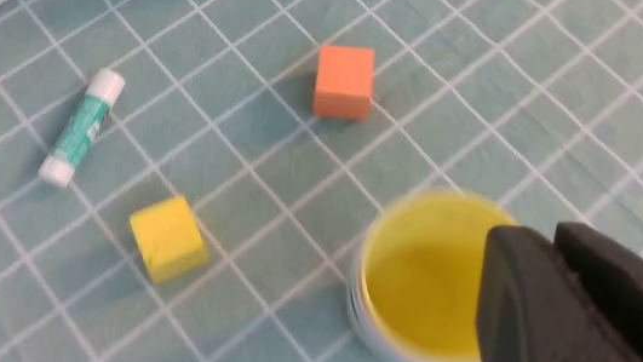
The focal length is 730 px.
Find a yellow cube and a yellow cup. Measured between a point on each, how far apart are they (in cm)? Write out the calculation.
Yellow cube: at (168, 239), depth ≈ 42.4 cm
Yellow cup: at (413, 287), depth ≈ 43.4 cm
Gap in the image plane ≈ 14.6 cm
Depth gap = 43.4 − 42.4 = 1.0 cm
Total distance = √(gap in the image plane² + depth gap²) = √(14.6² + 1.0²) = 14.6 cm
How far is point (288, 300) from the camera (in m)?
0.446
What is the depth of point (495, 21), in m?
0.536
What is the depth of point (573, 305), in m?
0.089
